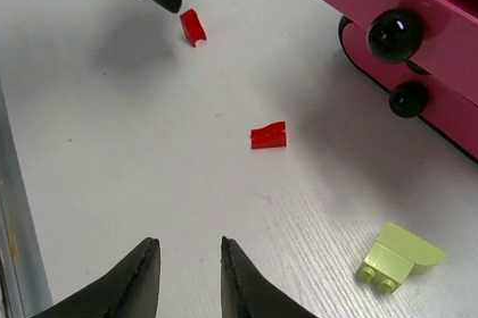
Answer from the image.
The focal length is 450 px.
Which word, left or right, makes 'the pale yellow lego at pixel (398,254) is not to the ___ of the gripper' false from the camera's view?
right
Nudging the pale yellow lego at pixel (398,254) so it sits further from the image's vertical centre line means moving it which way, left or right?
right
If the photo is trimmed a little at a time from the top, which of the pale yellow lego at pixel (398,254) or the small red lego at pixel (194,31) gets cut off first?
the small red lego
